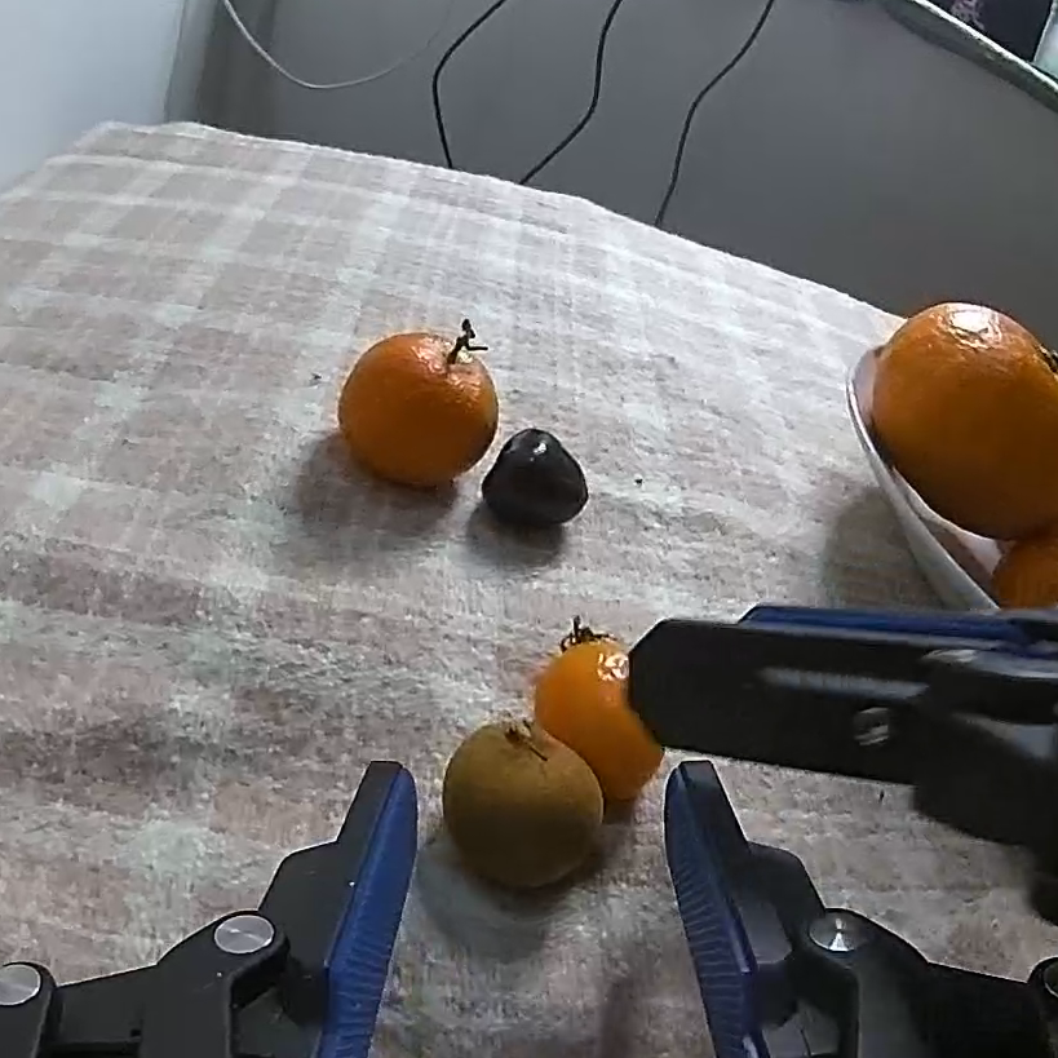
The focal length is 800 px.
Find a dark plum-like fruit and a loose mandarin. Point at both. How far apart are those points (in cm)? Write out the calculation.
Dark plum-like fruit: pixel (535, 483), depth: about 18.1 cm
Loose mandarin: pixel (419, 408), depth: about 17.0 cm
Difference across the image: about 3.0 cm
Depth difference = 18.1 - 17.0 = 1.1 cm
Straight-line distance = sqrt(difference across the image^2 + depth difference^2) = sqrt(3.0^2 + 1.1^2) = 3.2 cm
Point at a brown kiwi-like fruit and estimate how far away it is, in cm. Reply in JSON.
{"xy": [522, 806], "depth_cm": 11.7}
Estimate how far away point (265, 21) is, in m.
0.475
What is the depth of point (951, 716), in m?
0.076
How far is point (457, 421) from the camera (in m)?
0.174
